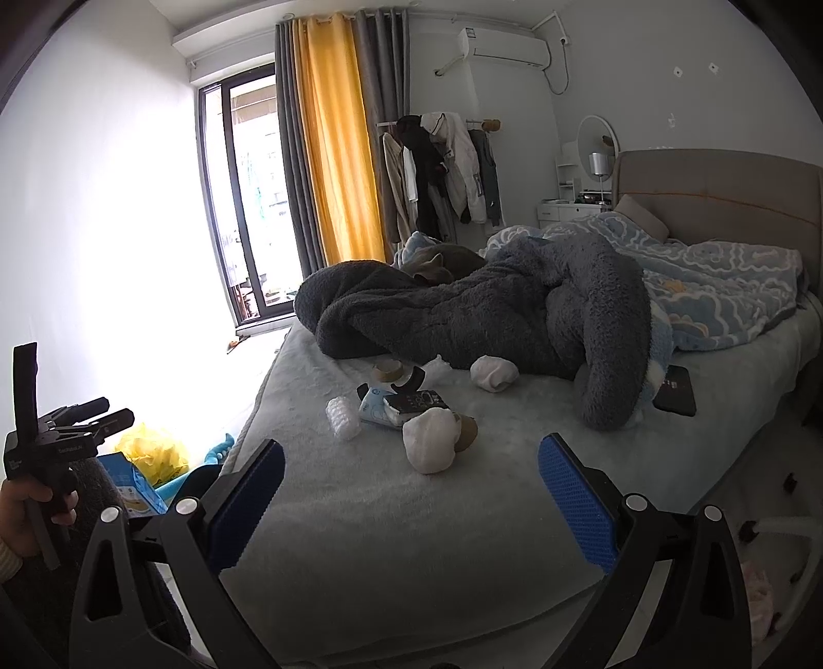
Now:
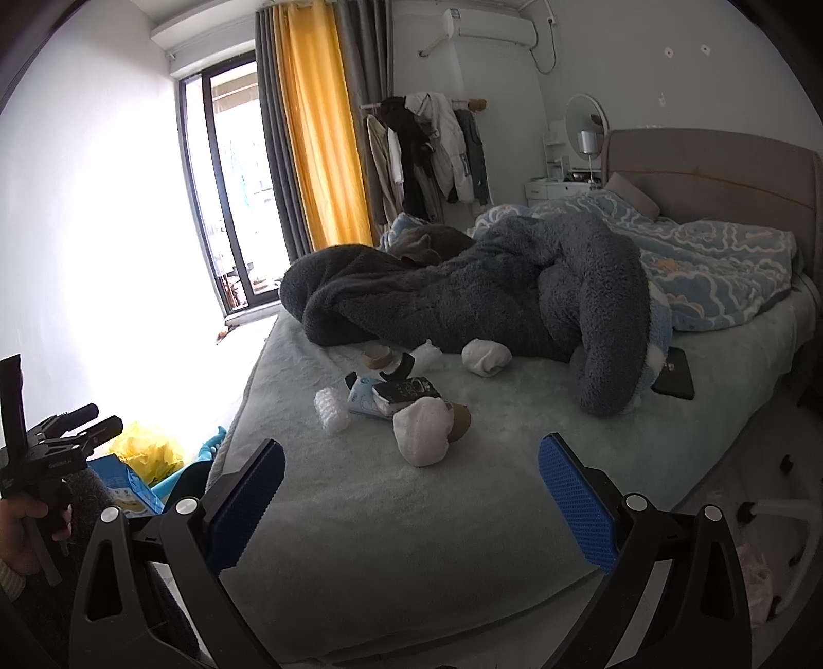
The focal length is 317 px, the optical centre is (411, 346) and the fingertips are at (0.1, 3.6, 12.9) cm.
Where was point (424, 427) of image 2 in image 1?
[432, 436]
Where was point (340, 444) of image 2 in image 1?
[350, 451]
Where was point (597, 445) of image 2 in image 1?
[599, 458]
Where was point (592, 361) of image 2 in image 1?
[595, 376]
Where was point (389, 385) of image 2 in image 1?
[400, 397]
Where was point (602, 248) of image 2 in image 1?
[606, 268]
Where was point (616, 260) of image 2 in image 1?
[619, 280]
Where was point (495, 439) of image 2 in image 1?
[500, 451]
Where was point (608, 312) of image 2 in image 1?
[610, 329]
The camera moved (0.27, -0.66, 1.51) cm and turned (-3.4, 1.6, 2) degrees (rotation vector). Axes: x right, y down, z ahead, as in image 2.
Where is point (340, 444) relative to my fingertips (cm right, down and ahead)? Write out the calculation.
Match in image 1: (350, 451)
Lens distortion: too large to triangulate
Depth by eye ≈ 33.8 cm
Right of the camera ≈ -8.0 cm
Down from the camera ≈ 11.0 cm
Offset = (right, down, depth) − fingertips = (-8.0, 11.0, 33.8) − (0.1, 3.6, 12.9) = (-8.1, 7.4, 20.9) cm
Between the fingers? no
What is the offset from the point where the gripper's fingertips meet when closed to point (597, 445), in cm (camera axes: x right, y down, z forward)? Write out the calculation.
Match in image 1: (599, 458)
Lens distortion: too large to triangulate
Depth by eye ≈ 27.1 cm
Right of the camera ≈ 19.1 cm
Down from the camera ≈ 10.1 cm
Offset = (right, down, depth) − fingertips = (19.1, 10.1, 27.1) − (0.1, 3.6, 12.9) = (19.0, 6.5, 14.2) cm
Between the fingers? no
